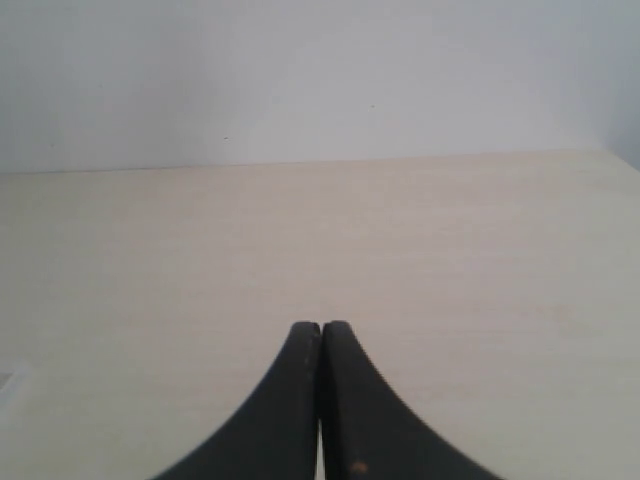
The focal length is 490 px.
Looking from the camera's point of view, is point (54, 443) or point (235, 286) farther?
point (235, 286)

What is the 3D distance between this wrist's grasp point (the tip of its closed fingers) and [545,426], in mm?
269

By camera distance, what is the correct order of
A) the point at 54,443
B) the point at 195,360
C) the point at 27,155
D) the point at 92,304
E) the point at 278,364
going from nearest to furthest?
the point at 278,364 < the point at 54,443 < the point at 195,360 < the point at 92,304 < the point at 27,155

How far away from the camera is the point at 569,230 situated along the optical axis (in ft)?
1.729

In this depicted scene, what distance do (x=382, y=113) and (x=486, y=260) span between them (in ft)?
0.932

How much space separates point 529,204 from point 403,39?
260 millimetres

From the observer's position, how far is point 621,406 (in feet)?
1.088

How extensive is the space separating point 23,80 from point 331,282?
0.513 meters

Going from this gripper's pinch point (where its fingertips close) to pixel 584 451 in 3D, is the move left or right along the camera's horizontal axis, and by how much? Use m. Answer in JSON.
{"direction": "right", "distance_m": 0.163}

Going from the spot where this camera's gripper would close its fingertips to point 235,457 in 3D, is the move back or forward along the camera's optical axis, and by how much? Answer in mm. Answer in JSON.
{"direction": "back", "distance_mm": 55}

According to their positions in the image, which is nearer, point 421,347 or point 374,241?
point 421,347

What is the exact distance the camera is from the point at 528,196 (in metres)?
0.599

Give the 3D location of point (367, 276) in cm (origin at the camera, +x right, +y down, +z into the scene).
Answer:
(4.6, 5.3, 46.7)

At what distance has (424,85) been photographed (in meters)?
0.664

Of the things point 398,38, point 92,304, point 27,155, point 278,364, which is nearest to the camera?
point 278,364

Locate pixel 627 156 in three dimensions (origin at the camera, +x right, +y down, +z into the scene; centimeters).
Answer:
(44.6, -9.3, 72.0)

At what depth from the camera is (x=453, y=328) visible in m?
0.402

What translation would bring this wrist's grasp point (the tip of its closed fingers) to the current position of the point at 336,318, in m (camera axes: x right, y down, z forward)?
(0.016, 0.051, 0.297)

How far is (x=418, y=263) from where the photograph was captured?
48.4cm

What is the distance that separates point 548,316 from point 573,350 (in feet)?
0.129

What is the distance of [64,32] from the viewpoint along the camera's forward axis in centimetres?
63.1

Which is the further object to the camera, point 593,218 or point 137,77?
point 137,77

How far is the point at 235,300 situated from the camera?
0.444 metres

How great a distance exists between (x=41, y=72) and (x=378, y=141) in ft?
1.513

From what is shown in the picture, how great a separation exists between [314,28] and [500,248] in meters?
0.354

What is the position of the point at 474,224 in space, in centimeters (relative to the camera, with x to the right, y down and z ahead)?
(17.2, 0.4, 54.5)

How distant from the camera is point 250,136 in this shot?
2.300 feet
